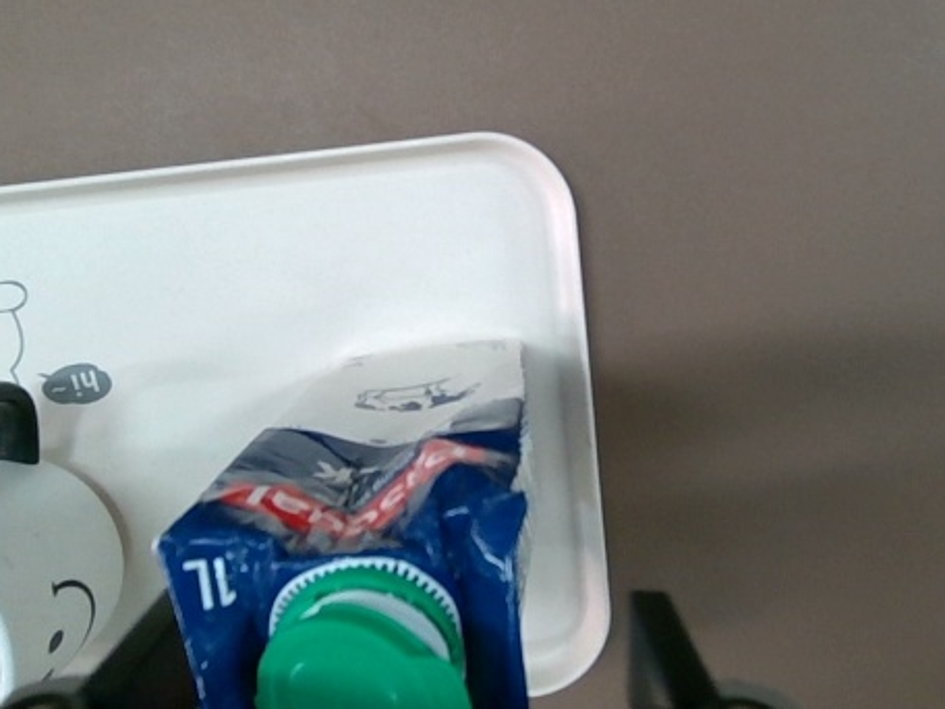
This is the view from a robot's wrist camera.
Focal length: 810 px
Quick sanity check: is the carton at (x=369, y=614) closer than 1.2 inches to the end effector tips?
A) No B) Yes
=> A) No
